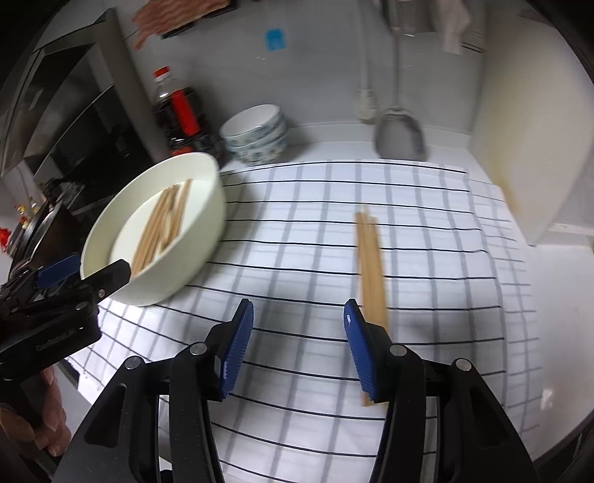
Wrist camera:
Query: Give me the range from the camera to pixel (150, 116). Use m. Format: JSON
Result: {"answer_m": 0.386}
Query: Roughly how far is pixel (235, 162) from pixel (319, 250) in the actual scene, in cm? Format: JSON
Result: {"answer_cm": 30.2}
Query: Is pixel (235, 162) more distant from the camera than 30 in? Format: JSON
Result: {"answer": false}
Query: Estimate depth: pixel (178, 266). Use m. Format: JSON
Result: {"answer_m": 0.244}
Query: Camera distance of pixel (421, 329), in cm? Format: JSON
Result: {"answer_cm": 20.4}
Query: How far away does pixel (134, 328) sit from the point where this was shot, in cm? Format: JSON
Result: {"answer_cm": 25.6}
